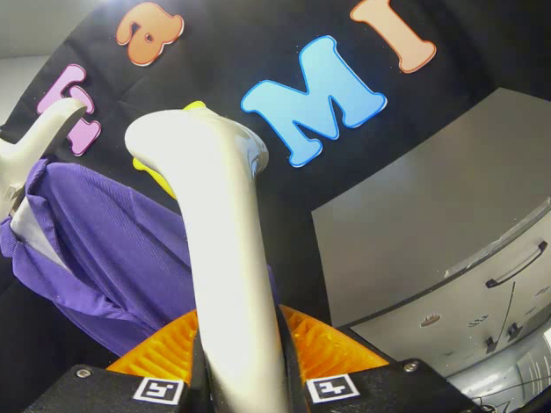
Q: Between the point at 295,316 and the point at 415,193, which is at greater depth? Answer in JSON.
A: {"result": "point at 415,193"}
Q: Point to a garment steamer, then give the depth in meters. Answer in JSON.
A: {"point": [221, 252], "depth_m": 0.12}
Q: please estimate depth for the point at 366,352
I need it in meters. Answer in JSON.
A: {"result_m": 0.09}
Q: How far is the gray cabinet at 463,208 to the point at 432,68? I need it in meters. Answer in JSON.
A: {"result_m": 0.63}
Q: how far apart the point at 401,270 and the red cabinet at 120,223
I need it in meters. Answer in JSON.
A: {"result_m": null}
